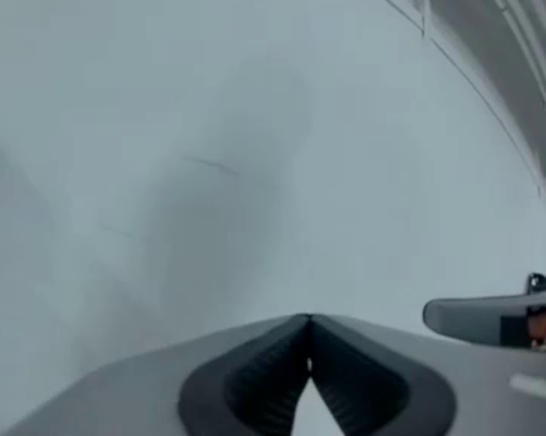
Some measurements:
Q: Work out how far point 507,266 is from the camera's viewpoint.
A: 107.9 centimetres, roughly.
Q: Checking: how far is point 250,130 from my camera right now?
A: Estimated at 46.5 centimetres.
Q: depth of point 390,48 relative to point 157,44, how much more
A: Point 390,48 is 25.6 centimetres farther back.
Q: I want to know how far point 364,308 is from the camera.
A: The depth is 56.8 centimetres.
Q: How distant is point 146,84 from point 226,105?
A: I get 17.0 centimetres.
